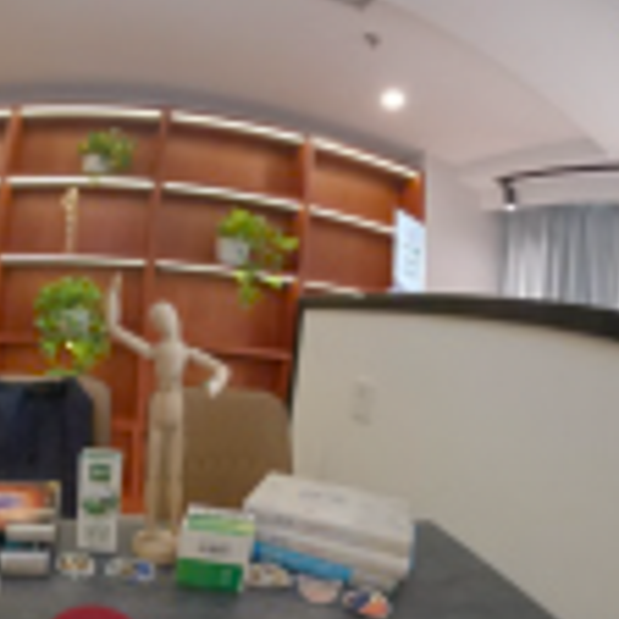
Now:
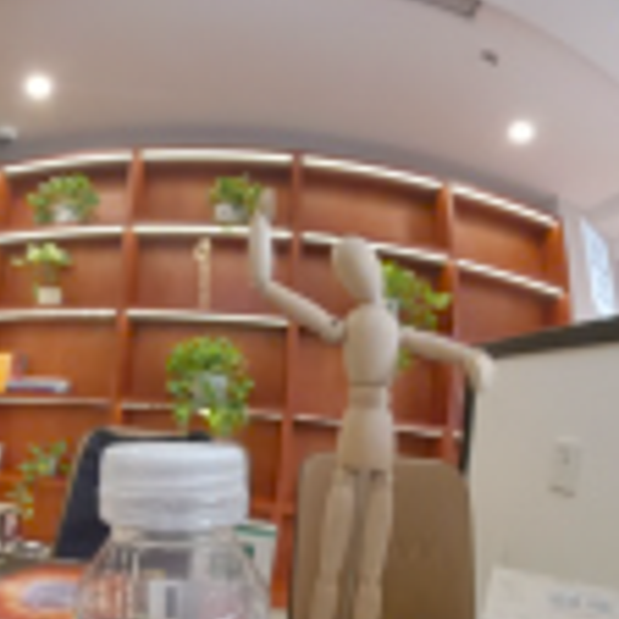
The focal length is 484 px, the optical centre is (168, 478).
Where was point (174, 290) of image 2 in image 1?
[43, 234]
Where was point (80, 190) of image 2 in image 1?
out of view
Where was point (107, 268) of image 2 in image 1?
out of view
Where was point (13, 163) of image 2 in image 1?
out of view
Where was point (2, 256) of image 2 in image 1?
out of view
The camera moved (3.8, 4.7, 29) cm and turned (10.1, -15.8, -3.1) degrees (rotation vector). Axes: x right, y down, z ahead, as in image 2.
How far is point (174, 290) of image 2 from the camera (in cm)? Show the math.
Same point in image 1: (43, 234)
Lens distortion: too large to triangulate
Depth by eye ≈ 227.1 cm
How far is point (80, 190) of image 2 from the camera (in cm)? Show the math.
Same point in image 1: out of view, so can't triangulate
Depth by eye ≈ 205.4 cm
